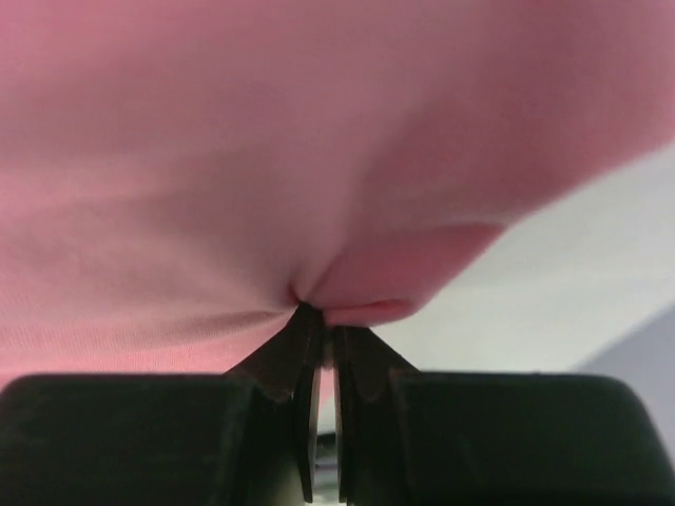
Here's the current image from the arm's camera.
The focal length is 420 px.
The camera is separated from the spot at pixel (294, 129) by 93 mm.
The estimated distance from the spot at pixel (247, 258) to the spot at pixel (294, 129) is 43 mm.
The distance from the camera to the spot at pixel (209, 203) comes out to 104 mm.
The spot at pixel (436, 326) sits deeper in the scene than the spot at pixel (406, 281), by 61 mm.
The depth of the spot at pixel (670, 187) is 143 mm.
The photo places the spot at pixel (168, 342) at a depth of 144 mm.
